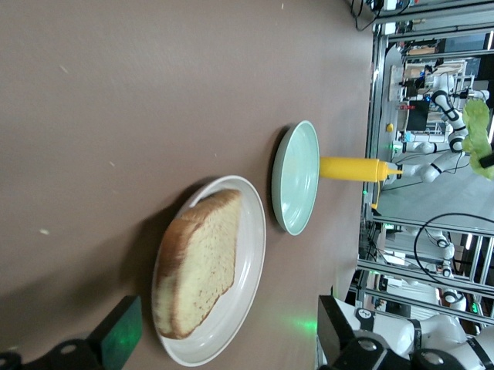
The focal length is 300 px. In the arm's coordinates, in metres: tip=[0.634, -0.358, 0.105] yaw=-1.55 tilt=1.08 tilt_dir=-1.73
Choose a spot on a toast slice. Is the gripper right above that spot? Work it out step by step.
Toast slice: at (196, 267)
Going straight down, the gripper lands at: (100, 258)
Gap right in the picture: about 0.047 m
Gap up in the picture: about -0.019 m
Picture right, in the arm's axes = (cos(yaw), sin(yaw)) = (cos(-1.55), sin(-1.55)) = (0.021, -1.000)
Picture up, in the arm's axes = (-sin(yaw), cos(yaw)) = (1.000, 0.021)
Move = gap right * picture right + gap up * picture up = 0.047 * (0.021, -1.000) + (-0.019) * (1.000, 0.021) = (-0.018, -0.047) m
Target = tip + move = (0.634, -0.358) + (-0.018, -0.047) = (0.616, -0.405) m
Length of the move = sqrt((-0.018)^2 + (-0.047)^2) = 0.050 m
Lined up (within 0.02 m)? 0.050 >= 0.02, so no
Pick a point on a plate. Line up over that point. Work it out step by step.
Plate: at (296, 169)
Going straight down, the gripper lands at: (100, 258)
Gap right in the picture: about 0.394 m
Gap up in the picture: about -0.002 m
Picture right, in the arm's axes = (cos(yaw), sin(yaw)) = (cos(-1.55), sin(-1.55)) = (0.021, -1.000)
Picture up, in the arm's axes = (-sin(yaw), cos(yaw)) = (1.000, 0.021)
Move = gap right * picture right + gap up * picture up = 0.394 * (0.021, -1.000) + (-0.002) * (1.000, 0.021) = (0.006, -0.394) m
Target = tip + move = (0.634, -0.358) + (0.006, -0.394) = (0.640, -0.752) m
Length of the move = sqrt(0.006^2 + (-0.394)^2) = 0.394 m
Lined up already (within 0.02 m)? 0.394 >= 0.02, so no
